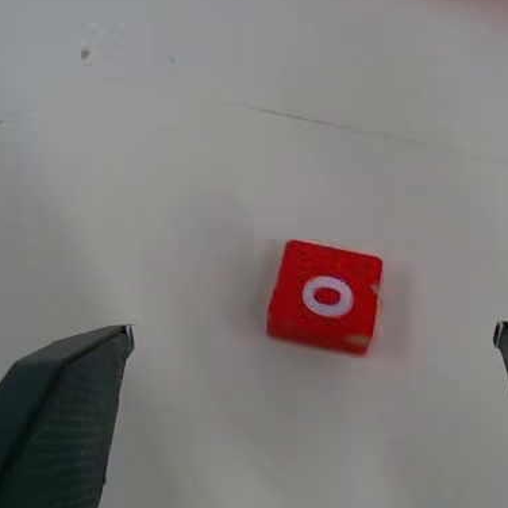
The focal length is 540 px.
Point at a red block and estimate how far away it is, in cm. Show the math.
Pixel: (322, 307)
Edge pixels: (275, 287), (377, 307)
Size in pixels = √((377 - 275)² + (307 - 287)²) = 104 px
Actual size ≈ 3.3 cm
Depth = focal length × actual size / size in pixels = 540 × 3.3 / 104 = 17.1 cm
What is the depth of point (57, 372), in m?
0.072
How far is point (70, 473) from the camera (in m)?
0.074
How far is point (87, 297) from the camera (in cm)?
18.0
